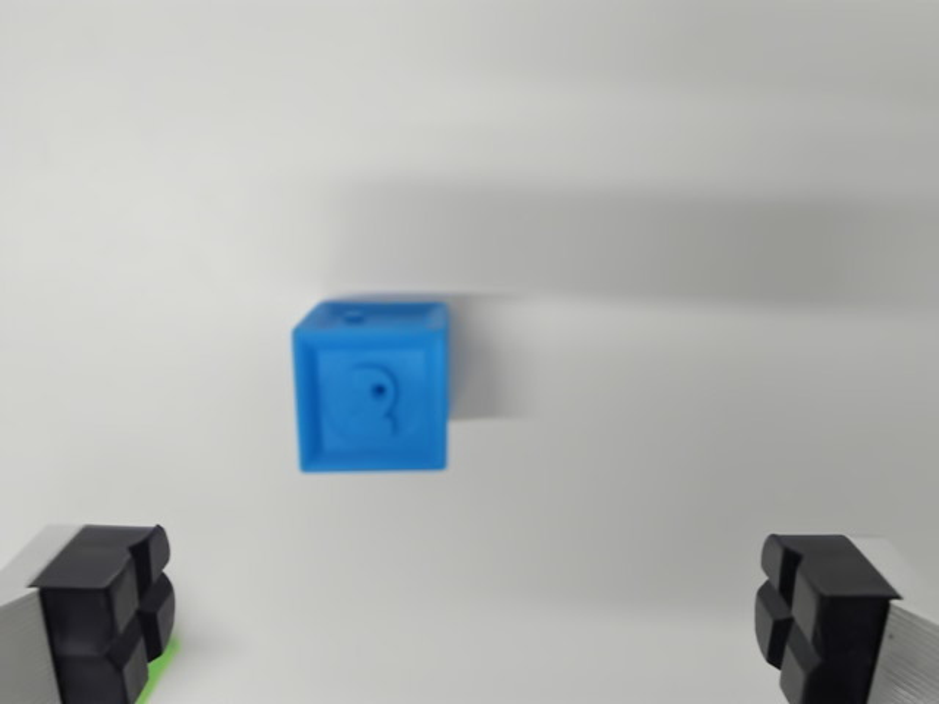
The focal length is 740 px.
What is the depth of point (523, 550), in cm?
33.0
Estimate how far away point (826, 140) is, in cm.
29.2
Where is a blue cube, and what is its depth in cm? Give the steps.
Position in the image: (370, 360)
Edge pixels: (297, 386), (448, 386)
Size in the image = 448 − 297 = 151 px
Physical size ≈ 5.3 cm
Distance = focal length × physical size ÷ size in the image = 740 × 5.3 ÷ 151 = 26.0 cm
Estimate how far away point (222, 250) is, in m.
0.30
